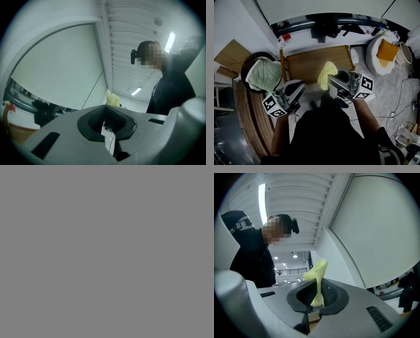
The Euclidean distance from the cloth seen at x=319, y=270 to pixel x=300, y=278 measures 7.8 m.
Of the two, the cloth seen at x=319, y=270 and pixel x=304, y=217, the one nearest the camera is the cloth seen at x=319, y=270.
From the viewpoint of this photo, pixel x=300, y=278 is 6.5 m away.
The estimated depth of pixel x=296, y=244 from the camera is 2.1 m.
In terms of distance to the camera, between pixel x=330, y=232 and pixel x=322, y=247 the larger belongs to pixel x=322, y=247.
